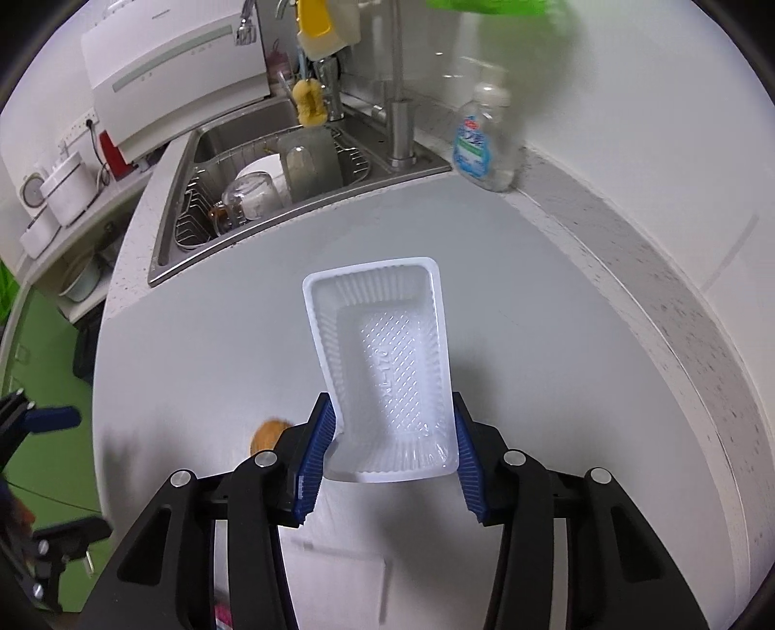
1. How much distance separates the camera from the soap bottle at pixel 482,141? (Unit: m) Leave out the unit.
0.264
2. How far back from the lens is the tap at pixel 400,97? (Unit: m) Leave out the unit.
0.276
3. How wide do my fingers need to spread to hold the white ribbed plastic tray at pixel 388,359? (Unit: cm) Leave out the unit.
4.7
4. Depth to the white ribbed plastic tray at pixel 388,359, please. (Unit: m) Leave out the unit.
0.131
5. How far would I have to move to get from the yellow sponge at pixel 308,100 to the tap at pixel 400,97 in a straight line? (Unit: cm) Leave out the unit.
19.3
